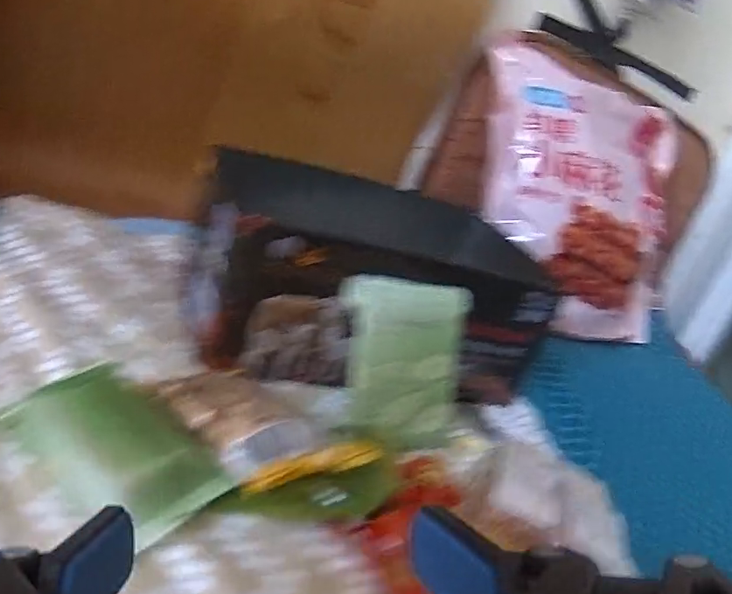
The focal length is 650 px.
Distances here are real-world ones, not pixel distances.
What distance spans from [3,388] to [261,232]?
5.25 inches

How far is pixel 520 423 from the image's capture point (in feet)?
1.266

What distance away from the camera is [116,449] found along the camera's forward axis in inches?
8.54

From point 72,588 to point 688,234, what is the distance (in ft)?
2.611

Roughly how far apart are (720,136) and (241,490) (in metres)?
0.705

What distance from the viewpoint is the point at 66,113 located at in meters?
0.424

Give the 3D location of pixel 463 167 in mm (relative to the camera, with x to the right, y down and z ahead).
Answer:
(86, -114, 561)

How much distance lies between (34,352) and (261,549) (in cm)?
13.8

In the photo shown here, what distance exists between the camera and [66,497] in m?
0.211

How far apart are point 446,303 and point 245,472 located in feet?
0.479

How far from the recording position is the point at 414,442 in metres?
0.320

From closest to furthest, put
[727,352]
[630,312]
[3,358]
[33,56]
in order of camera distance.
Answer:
[3,358], [33,56], [630,312], [727,352]

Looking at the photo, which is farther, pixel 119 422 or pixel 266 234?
pixel 266 234

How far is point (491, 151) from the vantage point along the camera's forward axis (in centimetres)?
53.0

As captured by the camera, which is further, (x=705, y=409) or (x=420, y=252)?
(x=705, y=409)

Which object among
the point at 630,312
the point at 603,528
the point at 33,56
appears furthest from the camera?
the point at 630,312

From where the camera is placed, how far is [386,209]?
399 millimetres

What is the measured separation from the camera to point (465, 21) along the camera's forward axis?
48.1 centimetres

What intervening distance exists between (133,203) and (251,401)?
27.4 cm

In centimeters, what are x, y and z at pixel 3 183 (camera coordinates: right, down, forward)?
(-26.1, -9.0, 42.1)

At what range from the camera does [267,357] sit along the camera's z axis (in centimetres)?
32.3

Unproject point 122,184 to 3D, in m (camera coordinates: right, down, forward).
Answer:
(-0.183, -0.089, 0.466)

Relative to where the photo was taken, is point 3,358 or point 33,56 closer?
point 3,358
